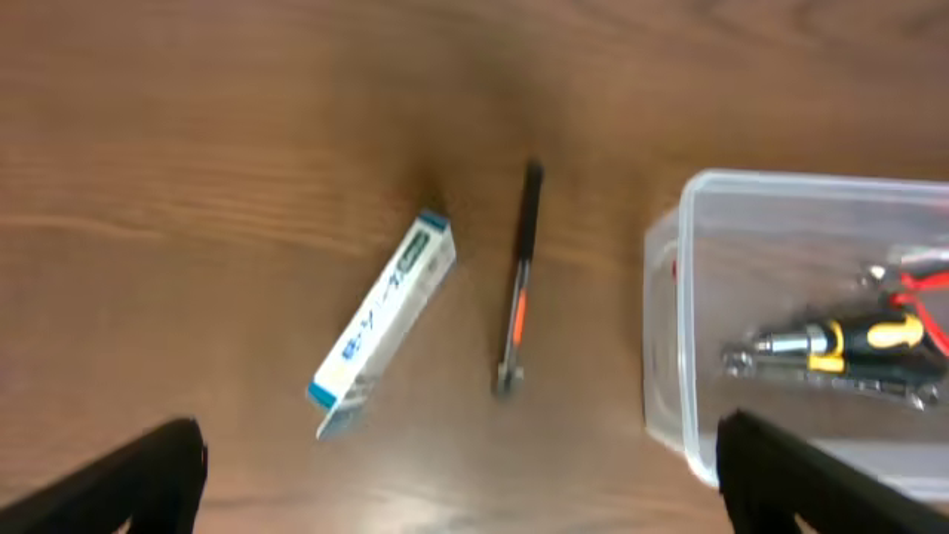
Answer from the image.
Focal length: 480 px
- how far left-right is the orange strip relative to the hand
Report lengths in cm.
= 3.4 to the right
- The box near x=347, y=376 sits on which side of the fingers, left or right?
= left
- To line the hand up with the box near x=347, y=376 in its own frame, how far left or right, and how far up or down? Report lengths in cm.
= 7.7 to the left and 11.0 down
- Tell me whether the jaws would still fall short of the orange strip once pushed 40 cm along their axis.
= no
